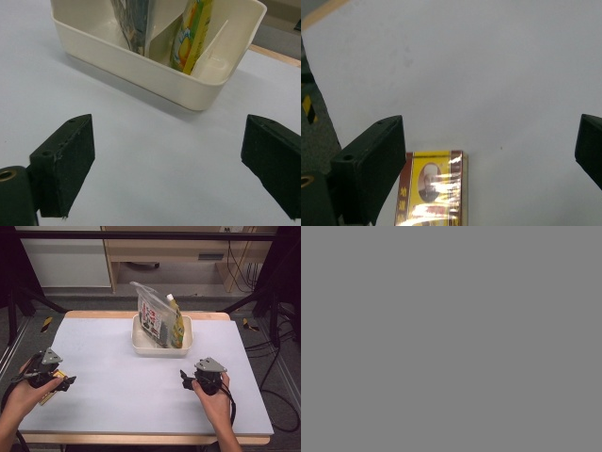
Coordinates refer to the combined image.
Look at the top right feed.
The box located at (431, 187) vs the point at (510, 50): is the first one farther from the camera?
no
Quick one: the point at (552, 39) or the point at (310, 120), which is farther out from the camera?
point at (310, 120)
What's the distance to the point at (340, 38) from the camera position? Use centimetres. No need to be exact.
32
